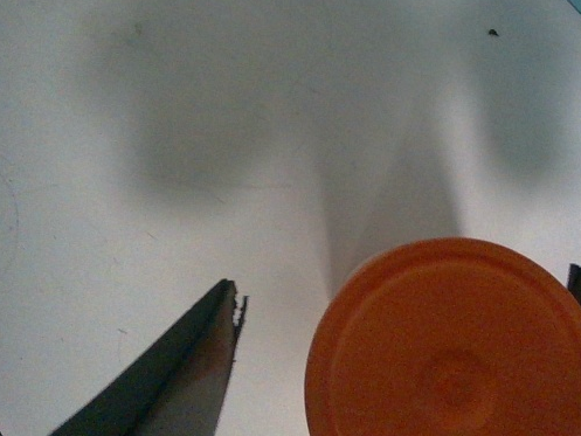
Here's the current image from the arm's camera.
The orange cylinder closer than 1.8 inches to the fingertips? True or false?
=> True.
